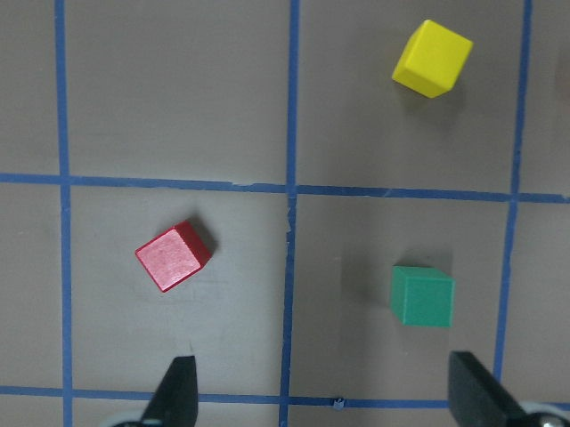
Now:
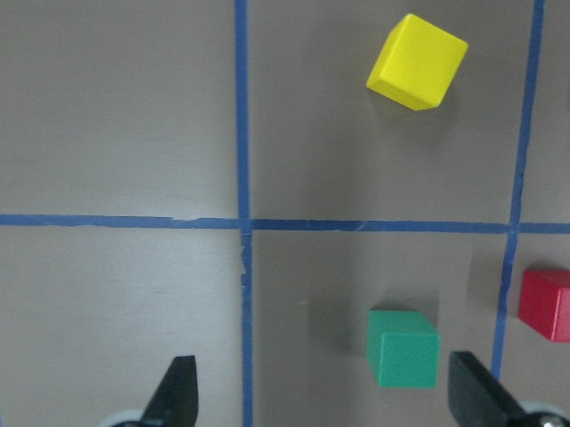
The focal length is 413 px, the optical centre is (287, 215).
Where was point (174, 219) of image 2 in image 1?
[233, 183]
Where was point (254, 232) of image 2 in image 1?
[298, 196]
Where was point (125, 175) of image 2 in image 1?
[195, 147]
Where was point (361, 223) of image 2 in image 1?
[387, 190]
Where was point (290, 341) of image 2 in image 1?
[326, 291]
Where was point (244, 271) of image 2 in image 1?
[289, 229]
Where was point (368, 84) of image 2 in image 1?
[393, 77]
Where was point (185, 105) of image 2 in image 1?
[247, 91]
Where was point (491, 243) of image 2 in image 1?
[495, 209]
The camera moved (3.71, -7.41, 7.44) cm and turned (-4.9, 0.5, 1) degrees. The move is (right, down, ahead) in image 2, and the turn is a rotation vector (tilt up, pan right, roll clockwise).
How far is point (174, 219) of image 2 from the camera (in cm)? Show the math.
Same point in image 1: (233, 183)
Lens distortion: small
Without the rotation = (233, 183) rotated by (4.9, -0.5, -1) degrees = (228, 148)
Disparity in y = 148 − 219 = -71 px
Pixels from centre = 148 − 215 = -67 px
Depth = (focal length × move down − pixels from centre × move ahead) ÷ disparity = (413 × (-7.41) − (-67) × 7.44) ÷ (-71) = (-3060.33 − (-498.48)) ÷ (-71) = -2561.85 ÷ (-71) = 36.1 cm
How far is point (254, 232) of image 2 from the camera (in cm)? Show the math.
Same point in image 1: (298, 196)
Lens distortion: small
Without the rotation = (298, 196) rotated by (4.9, -0.5, -1) degrees = (294, 160)
Disparity in y = 160 − 232 = -72 px
Pixels from centre = 160 − 215 = -55 px
Depth = (focal length × move down − pixels from centre × move ahead) ÷ disparity = (413 × (-7.41) − (-55) × 7.44) ÷ (-72) = (-3060.33 − (-409.2)) ÷ (-72) = -2651.13 ÷ (-72) = 36.8 cm
